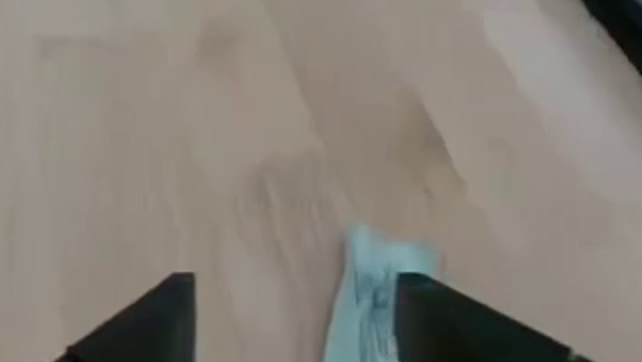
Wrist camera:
How far away from the viewer does point (309,1) sit in centimeters? Roughly is fine. Write numbers in words.
twenty-eight centimetres
I want to know how far point (321,319) is from the camera. Measure in centimeters. Roughly is fine. Write numbers in words.
nineteen centimetres
What is the depth value of point (175,143) in centimeters? Roughly is fine. Write numbers in words.
twenty-one centimetres
Is it the case that point (531,195) is closer to the camera than point (255,277)? Answer yes or no.
no
distance camera point (41,319)
Measure in centimeters. Roughly is fine. Write numbers in words.
sixteen centimetres
what is distance of point (125,5) to the camera
Measure in centimeters. Roughly is fine. Write numbers in words.
twenty-five centimetres
